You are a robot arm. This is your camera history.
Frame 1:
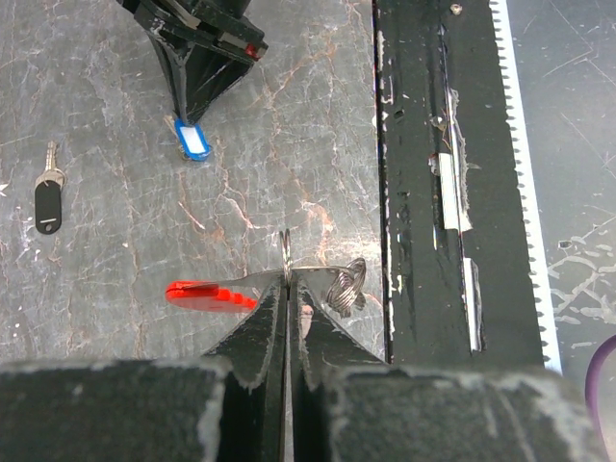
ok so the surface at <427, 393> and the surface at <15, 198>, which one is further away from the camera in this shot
surface at <15, 198>

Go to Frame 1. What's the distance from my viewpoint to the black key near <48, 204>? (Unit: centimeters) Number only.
34.6

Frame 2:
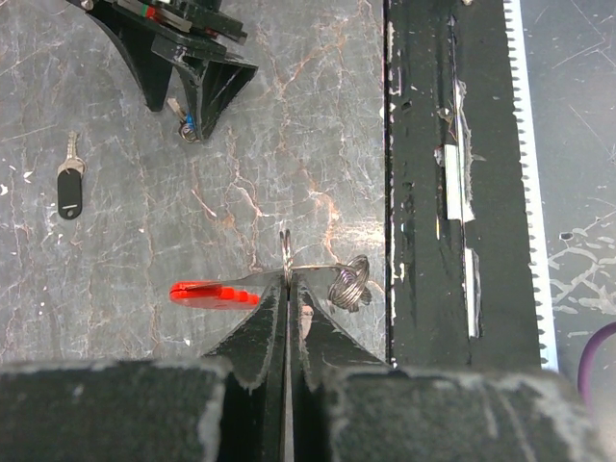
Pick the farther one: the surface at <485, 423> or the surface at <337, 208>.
surface at <337, 208>

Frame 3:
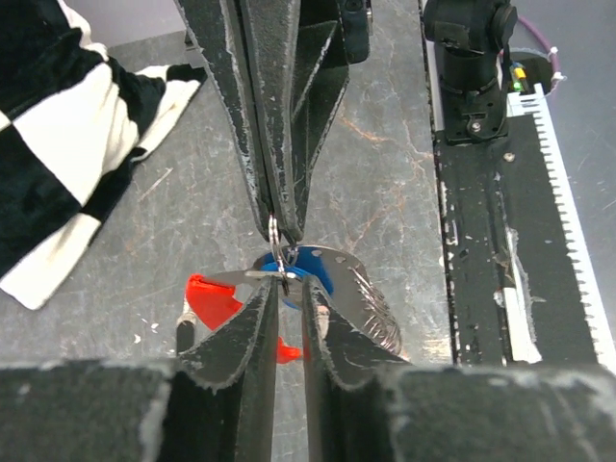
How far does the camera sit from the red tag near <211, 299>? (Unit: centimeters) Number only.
17.8

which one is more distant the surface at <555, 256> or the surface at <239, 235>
surface at <239, 235>

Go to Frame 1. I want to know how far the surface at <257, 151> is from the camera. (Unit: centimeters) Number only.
36.7

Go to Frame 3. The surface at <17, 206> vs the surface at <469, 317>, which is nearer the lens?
surface at <469, 317>

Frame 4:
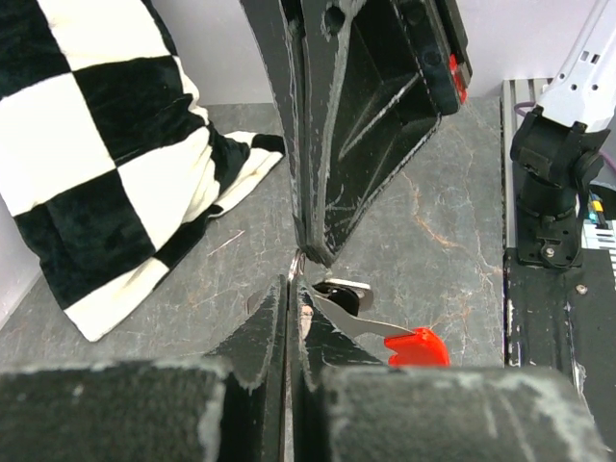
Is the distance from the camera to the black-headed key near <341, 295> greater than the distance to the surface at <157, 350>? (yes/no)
no

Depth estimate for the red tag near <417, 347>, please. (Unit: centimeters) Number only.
16.2

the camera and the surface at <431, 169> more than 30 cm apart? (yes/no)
yes

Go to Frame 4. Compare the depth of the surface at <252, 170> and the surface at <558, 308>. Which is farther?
surface at <252, 170>

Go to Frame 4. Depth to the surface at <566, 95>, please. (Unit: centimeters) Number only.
43.3

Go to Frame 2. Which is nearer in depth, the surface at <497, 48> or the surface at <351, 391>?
surface at <351, 391>

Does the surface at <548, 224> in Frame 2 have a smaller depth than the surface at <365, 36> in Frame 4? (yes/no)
no

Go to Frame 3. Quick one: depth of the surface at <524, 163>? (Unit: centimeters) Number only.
46.9

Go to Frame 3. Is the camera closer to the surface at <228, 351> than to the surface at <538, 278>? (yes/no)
yes

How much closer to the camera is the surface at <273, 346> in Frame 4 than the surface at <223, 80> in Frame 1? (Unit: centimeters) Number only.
24.8

